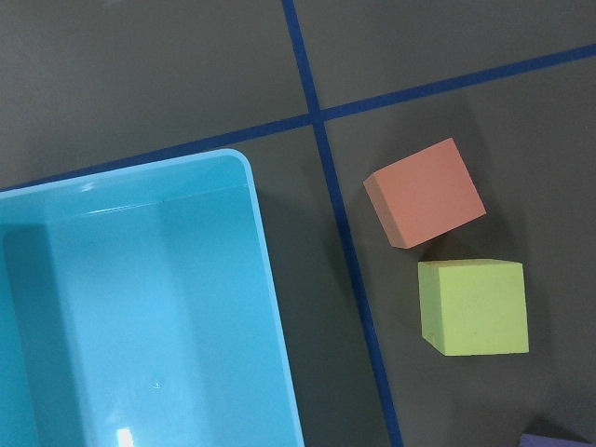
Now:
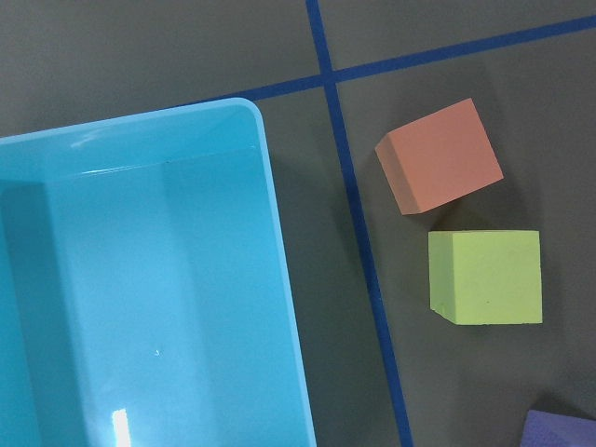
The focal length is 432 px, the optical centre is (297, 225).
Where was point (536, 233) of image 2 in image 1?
[520, 265]
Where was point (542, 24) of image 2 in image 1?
[521, 59]
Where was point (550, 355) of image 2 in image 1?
[541, 380]
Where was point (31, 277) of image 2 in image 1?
[34, 316]
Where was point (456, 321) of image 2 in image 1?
[445, 352]
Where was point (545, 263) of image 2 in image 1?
[532, 290]
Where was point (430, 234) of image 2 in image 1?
[419, 264]
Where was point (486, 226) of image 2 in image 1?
[474, 256]
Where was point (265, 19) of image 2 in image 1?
[255, 61]
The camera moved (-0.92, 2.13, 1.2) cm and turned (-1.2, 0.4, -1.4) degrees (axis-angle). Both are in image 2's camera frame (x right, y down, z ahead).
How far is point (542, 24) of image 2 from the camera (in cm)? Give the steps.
Same point in image 1: (521, 59)
Lens distortion: small
Corrected for the turn = (521, 59) rotated by (1.2, -0.4, 1.4) degrees = (523, 55)
Disparity in y = 55 - 24 = 31 px
Pixels from centre = 55 - 225 = -170 px
Depth = (focal length * move down - pixels from centre * move ahead) / disparity = (432 * 2.13 - (-170) * 1.2) / 31 = (920.16 - (-204)) / 31 = 1124.16 / 31 = 36.3 cm
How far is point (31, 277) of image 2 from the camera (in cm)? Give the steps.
Same point in image 1: (34, 316)
Lens distortion: small
Corrected for the turn = (34, 316) rotated by (1.2, -0.4, 1.4) degrees = (29, 300)
Disparity in y = 300 - 277 = 23 px
Pixels from centre = 300 - 225 = 75 px
Depth = (focal length * move down - pixels from centre * move ahead) / disparity = (432 * 2.13 - 75 * 1.2) / 23 = (920.16 - 90) / 23 = 830.16 / 23 = 36.1 cm
